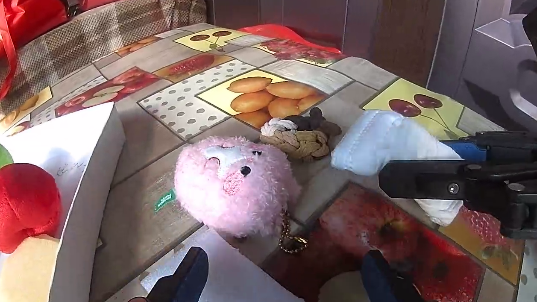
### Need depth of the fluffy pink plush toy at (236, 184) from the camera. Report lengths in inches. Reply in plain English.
The estimated depth of the fluffy pink plush toy at (236, 184) from the camera is 5.3 in.

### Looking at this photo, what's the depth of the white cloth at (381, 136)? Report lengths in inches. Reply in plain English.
In this image, the depth of the white cloth at (381, 136) is roughly 5.0 in.

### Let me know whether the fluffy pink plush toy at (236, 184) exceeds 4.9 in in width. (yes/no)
no

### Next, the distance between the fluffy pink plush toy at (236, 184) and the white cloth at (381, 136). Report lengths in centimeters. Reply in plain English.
The Euclidean distance from the fluffy pink plush toy at (236, 184) to the white cloth at (381, 136) measures 7.8 cm.

